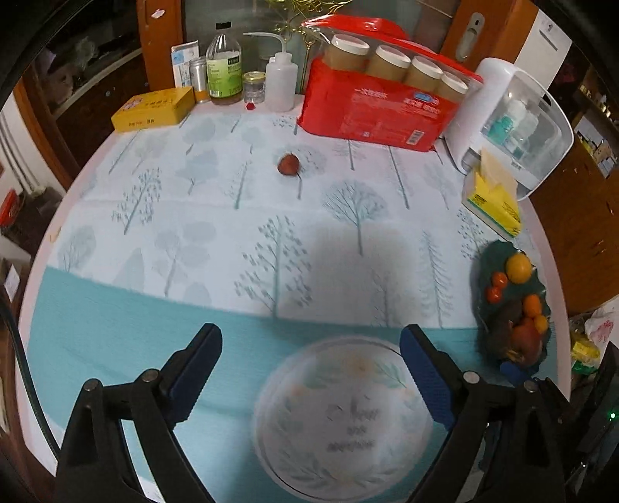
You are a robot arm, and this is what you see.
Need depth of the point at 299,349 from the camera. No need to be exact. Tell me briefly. Close to 24 cm.
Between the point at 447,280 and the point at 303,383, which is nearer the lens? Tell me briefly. The point at 303,383 is the nearer one.
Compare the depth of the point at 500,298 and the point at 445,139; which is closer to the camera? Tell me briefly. The point at 500,298 is in front.
